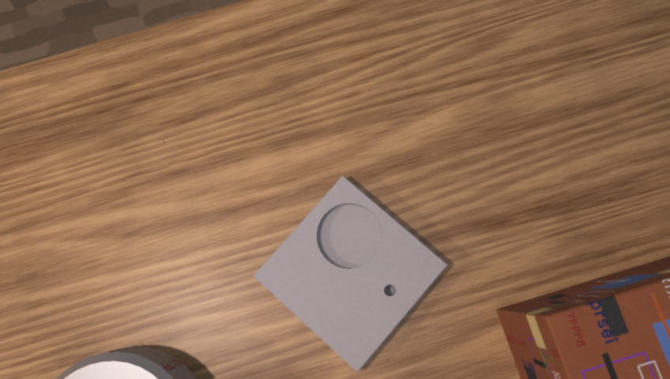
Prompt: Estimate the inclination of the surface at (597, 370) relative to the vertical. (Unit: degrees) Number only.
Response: 90

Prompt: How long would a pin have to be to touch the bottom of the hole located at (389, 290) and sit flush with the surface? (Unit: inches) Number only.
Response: 0.3

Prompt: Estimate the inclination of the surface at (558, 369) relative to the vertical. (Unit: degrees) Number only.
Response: 0

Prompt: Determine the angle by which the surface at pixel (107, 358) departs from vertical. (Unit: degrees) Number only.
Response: 47

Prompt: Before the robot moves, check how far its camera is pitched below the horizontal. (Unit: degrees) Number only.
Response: 79

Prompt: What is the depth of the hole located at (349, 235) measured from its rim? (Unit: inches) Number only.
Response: 0.2

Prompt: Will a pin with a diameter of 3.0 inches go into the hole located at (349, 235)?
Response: No

